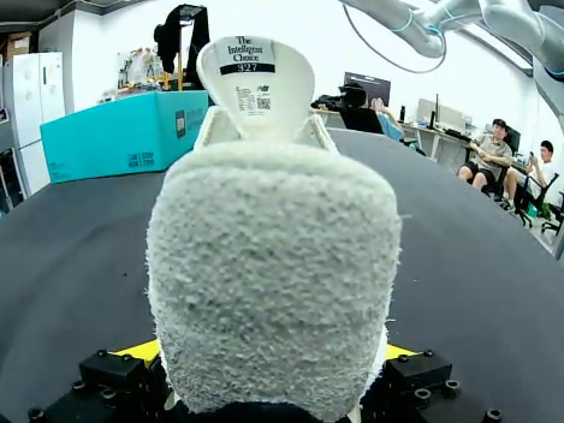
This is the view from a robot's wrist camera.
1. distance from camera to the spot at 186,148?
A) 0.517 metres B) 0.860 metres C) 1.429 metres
A
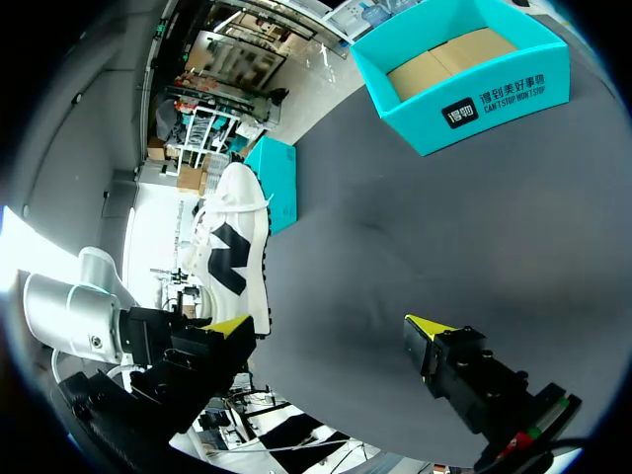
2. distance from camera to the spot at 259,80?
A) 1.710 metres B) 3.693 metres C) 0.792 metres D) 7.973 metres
B
